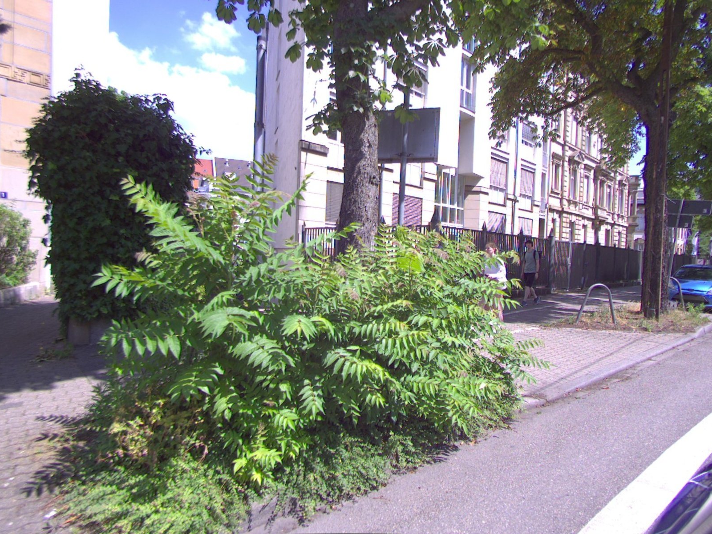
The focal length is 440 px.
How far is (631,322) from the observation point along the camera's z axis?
9.70 m

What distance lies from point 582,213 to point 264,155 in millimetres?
36559

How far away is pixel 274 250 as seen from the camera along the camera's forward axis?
313 centimetres

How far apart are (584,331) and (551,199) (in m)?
24.3

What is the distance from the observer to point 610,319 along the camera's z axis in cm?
984

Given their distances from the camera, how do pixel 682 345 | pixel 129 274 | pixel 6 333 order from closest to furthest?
pixel 129 274
pixel 6 333
pixel 682 345

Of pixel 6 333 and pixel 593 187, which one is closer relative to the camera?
pixel 6 333

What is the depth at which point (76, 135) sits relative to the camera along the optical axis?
516 centimetres

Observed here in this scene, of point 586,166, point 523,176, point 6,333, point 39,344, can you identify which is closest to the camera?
point 39,344

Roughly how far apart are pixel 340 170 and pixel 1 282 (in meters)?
11.0

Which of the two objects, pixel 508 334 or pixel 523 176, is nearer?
pixel 508 334

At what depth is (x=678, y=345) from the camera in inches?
317

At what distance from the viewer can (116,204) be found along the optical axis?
17.6 feet

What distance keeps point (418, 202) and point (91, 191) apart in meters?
16.4

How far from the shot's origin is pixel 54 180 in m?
4.95

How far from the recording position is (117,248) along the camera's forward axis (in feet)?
17.9

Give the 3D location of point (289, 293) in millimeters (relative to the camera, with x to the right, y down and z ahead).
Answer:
(-462, 181, 3090)

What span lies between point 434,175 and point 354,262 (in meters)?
17.8

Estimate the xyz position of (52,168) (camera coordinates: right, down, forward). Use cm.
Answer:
(-349, -109, 502)

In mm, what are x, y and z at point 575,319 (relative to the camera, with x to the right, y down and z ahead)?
(4854, 1110, 9872)

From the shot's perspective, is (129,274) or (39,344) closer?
(129,274)

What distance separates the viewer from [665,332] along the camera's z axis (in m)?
9.21

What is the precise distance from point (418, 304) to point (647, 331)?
25.9 feet
